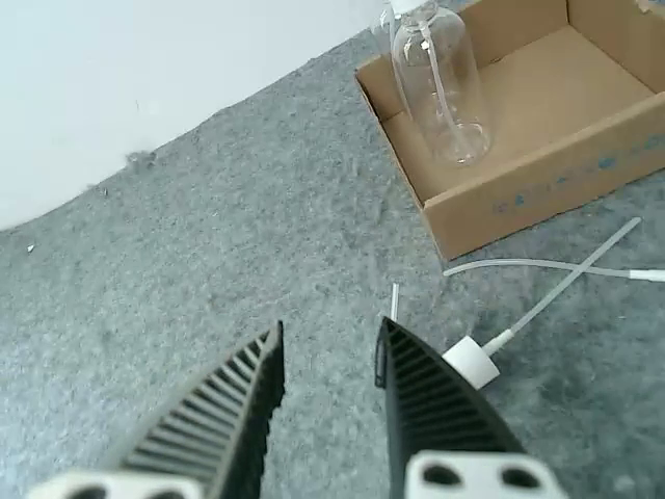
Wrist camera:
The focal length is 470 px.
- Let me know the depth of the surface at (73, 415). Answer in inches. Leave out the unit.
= 13.8
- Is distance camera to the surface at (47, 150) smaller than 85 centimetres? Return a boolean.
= True
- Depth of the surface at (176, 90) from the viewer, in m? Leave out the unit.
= 0.480
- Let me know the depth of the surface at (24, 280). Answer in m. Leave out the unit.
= 0.489
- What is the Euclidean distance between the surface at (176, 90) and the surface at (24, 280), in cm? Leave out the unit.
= 25.2
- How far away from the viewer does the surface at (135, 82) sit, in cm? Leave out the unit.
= 46.7
